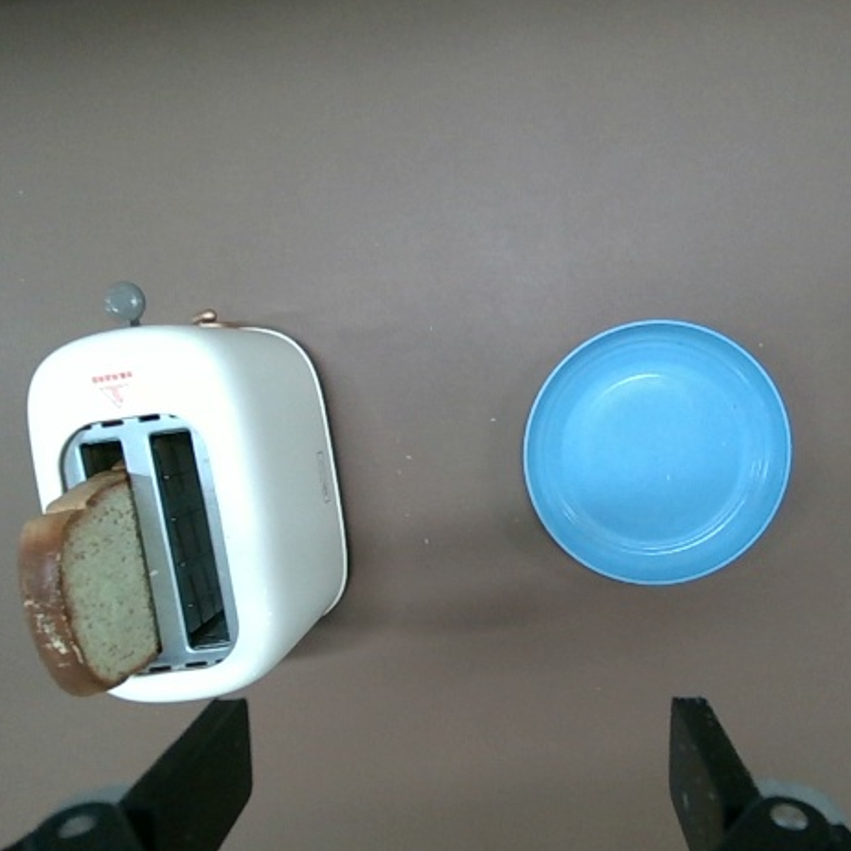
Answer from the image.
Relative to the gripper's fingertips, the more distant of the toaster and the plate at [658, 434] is the plate.
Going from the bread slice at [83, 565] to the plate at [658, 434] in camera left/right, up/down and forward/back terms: 0.33 metres right, 0.07 metres up and 0.19 metres forward.
